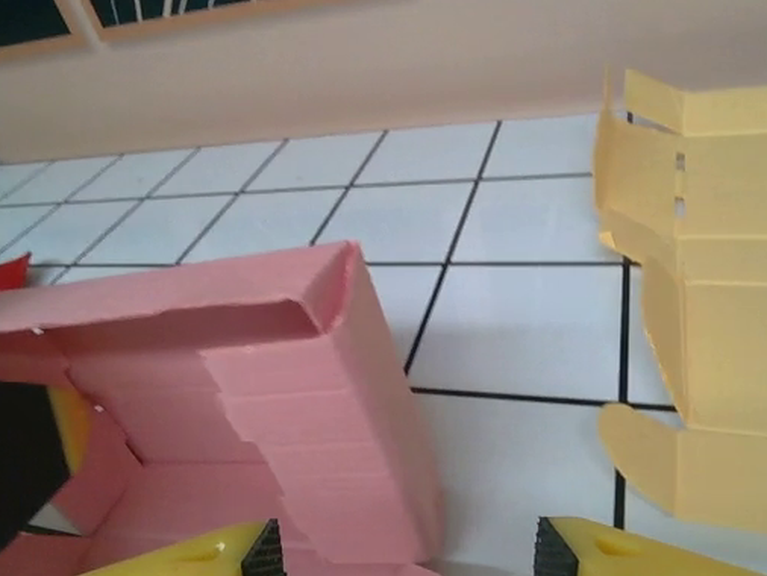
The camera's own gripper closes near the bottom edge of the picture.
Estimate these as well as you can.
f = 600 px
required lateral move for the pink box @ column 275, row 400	left
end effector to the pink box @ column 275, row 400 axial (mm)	71
